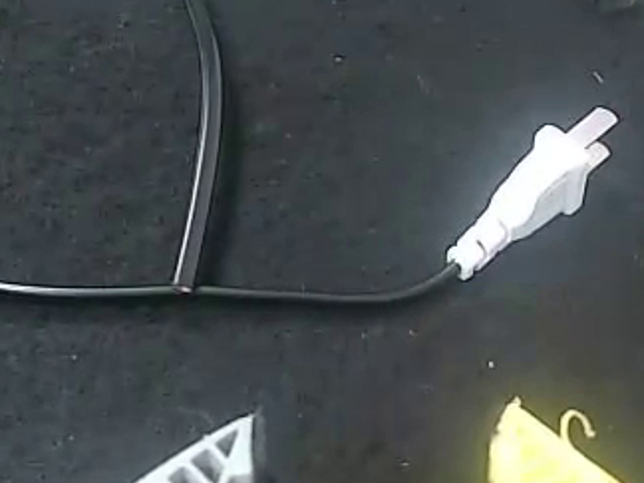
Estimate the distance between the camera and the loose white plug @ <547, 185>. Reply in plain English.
It's 8.3 inches away.
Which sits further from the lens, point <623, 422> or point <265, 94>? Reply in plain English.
Point <265, 94>, I'd say.
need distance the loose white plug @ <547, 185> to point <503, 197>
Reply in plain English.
0.4 inches
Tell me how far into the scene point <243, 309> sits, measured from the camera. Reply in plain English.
That's 8.0 inches.
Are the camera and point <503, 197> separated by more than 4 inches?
yes
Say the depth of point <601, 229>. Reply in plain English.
The camera is 8.9 inches from point <601, 229>.
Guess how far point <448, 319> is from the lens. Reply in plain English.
I'd say 8.2 inches.
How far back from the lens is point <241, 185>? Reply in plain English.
Somewhere near 8.8 inches.
